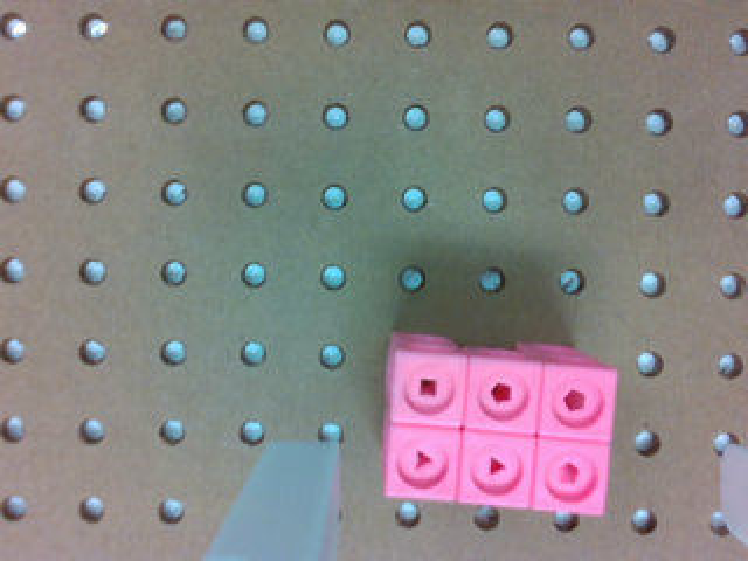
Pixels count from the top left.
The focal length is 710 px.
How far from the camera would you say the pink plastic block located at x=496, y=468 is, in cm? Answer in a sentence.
From where the picture was taken, the pink plastic block located at x=496, y=468 is about 18.8 cm away.
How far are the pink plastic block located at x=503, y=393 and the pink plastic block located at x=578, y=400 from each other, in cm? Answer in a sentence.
From the pink plastic block located at x=503, y=393 to the pink plastic block located at x=578, y=400 it is 1.9 cm.
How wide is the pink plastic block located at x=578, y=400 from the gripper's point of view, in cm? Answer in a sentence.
Side to side, the width of the pink plastic block located at x=578, y=400 is about 1.8 cm.
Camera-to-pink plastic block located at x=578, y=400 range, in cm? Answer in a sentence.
The pink plastic block located at x=578, y=400 has a depth from the camera of 18.9 cm.
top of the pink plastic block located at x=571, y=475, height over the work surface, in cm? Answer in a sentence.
Measured up from the work surface, the highest point of the pink plastic block located at x=571, y=475 is at 3.9 cm.
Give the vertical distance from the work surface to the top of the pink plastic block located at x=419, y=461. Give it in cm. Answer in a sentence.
The top of the pink plastic block located at x=419, y=461 is 3.9 cm above the work surface.
